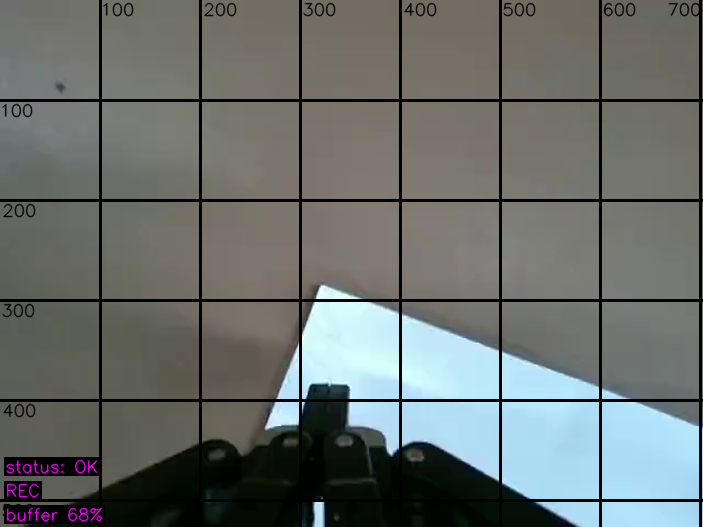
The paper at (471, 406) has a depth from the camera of 200 mm.
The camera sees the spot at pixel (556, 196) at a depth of 199 mm.
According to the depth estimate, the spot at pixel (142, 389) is 185 mm from the camera.
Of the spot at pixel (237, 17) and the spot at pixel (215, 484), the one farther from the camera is the spot at pixel (237, 17).
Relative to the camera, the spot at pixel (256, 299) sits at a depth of 188 mm.
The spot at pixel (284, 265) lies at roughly 188 mm from the camera.
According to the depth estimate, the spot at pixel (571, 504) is 203 mm from the camera.
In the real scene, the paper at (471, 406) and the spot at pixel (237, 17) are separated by 200 mm, point to point.
